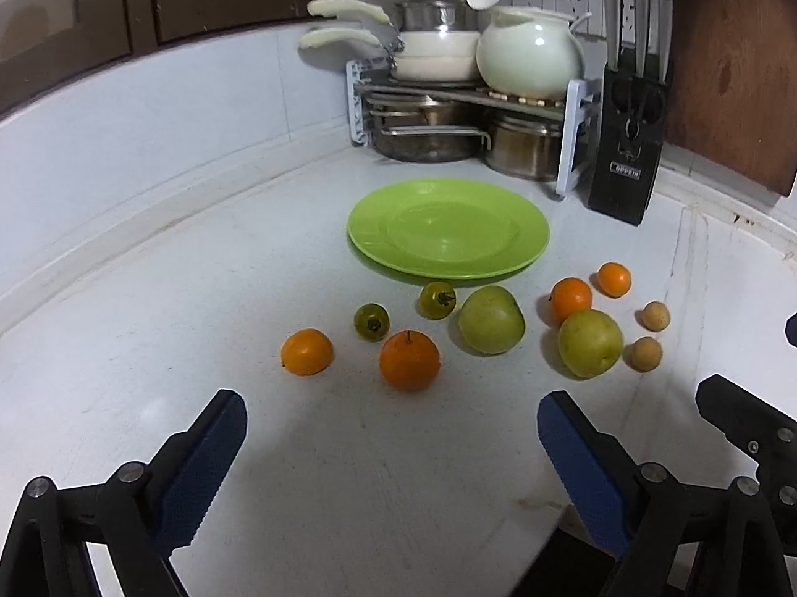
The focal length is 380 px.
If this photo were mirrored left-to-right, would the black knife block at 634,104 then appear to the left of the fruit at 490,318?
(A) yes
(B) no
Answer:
A
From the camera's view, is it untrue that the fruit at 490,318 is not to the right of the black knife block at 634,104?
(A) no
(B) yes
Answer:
A
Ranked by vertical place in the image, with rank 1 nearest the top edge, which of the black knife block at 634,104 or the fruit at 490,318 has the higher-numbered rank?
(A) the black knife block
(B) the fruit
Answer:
B
